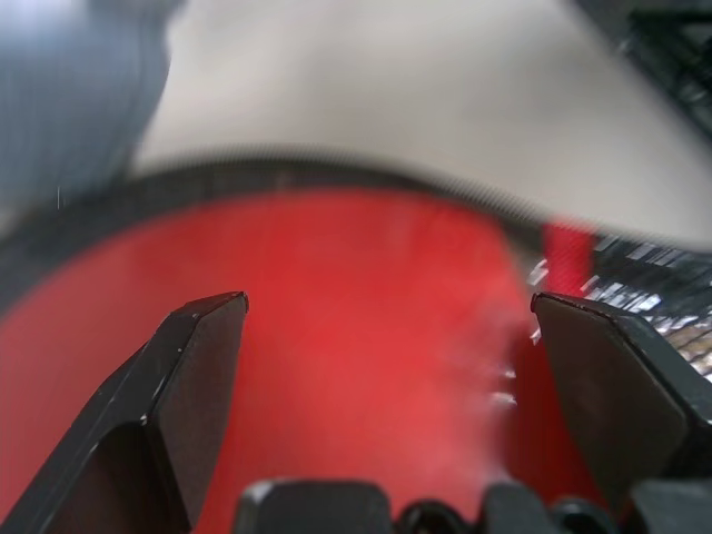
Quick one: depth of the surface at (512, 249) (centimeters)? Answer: That's 11.3 centimeters.
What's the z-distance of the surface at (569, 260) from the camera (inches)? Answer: Its depth is about 4.4 inches.
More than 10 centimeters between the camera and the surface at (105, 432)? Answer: No.
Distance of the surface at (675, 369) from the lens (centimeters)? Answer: 6.3 centimeters from the camera.
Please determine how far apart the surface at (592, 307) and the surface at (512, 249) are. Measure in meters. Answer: About 0.036 meters, straight-line.
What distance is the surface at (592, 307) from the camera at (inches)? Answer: Looks like 3.1 inches.
